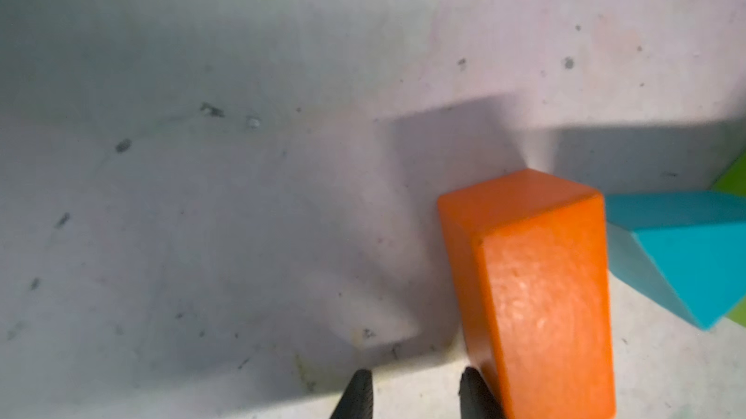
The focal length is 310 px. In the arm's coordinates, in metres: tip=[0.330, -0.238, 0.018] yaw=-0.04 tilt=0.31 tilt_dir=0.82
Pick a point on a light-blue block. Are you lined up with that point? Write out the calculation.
Light-blue block: pixel (698, 248)
Where the gripper would land: (415, 359)
Offset right in the picture ≈ 0.062 m
Offset up in the picture ≈ 0.041 m
Picture right, in the arm's axes = (cos(yaw), sin(yaw)) = (cos(-0.04), sin(-0.04)) = (0.999, -0.040)
Picture up, in the arm's axes = (-sin(yaw), cos(yaw)) = (0.040, 0.999)
Move = offset right × picture right + offset up × picture up = 0.062 × (0.999, -0.040) + 0.041 × (0.040, 0.999) = (0.064, 0.038) m
Target = tip + move = (0.330, -0.238) + (0.064, 0.038) = (0.394, -0.200) m
Distance to move = √(0.064² + 0.038²) = 0.074 m
Lined up (within 0.02 m)? 0.074 ≥ 0.02, so no
